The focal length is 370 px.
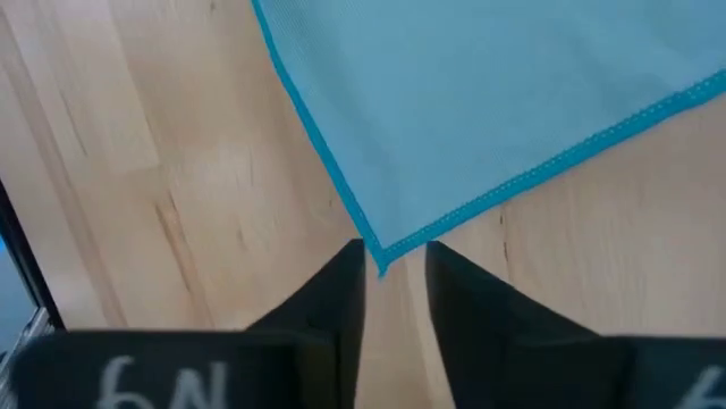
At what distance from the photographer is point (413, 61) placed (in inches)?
5.60

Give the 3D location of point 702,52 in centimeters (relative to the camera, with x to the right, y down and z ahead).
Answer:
(10.4, -4.7, 11.2)

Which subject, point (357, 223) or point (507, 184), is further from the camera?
point (357, 223)

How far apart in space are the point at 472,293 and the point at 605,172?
0.310 feet

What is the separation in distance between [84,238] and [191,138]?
14.4cm

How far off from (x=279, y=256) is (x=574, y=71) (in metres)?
0.161

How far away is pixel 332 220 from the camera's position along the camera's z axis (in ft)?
0.603

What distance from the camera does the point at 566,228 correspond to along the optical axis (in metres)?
0.143

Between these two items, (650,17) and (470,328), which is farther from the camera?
(650,17)

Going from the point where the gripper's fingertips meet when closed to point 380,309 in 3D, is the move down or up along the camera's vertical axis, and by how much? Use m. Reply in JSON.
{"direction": "down", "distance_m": 0.035}

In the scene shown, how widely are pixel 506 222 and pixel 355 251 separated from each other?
0.083 m

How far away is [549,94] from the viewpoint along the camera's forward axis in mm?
130

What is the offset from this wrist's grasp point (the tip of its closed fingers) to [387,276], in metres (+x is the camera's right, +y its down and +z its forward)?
(0.002, 0.016, 0.072)

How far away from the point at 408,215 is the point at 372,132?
0.128ft

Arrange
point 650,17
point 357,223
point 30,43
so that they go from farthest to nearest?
1. point 30,43
2. point 357,223
3. point 650,17

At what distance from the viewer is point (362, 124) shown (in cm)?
15.7

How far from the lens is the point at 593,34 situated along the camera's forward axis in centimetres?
12.1

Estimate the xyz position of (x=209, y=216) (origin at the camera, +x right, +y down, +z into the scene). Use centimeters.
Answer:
(-9.0, 0.6, 21.5)

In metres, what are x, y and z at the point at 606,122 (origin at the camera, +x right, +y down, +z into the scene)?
(0.085, -0.029, 0.127)

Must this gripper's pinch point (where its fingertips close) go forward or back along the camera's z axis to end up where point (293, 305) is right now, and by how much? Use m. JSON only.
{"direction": "back", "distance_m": 0.041}

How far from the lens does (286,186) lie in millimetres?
189

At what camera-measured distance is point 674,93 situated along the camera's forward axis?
117 mm

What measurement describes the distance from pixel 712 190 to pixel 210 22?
0.216 m

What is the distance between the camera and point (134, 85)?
207mm

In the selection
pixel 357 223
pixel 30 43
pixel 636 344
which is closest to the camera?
pixel 636 344

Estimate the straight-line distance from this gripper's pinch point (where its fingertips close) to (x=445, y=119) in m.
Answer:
0.066

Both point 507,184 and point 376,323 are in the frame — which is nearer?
point 507,184
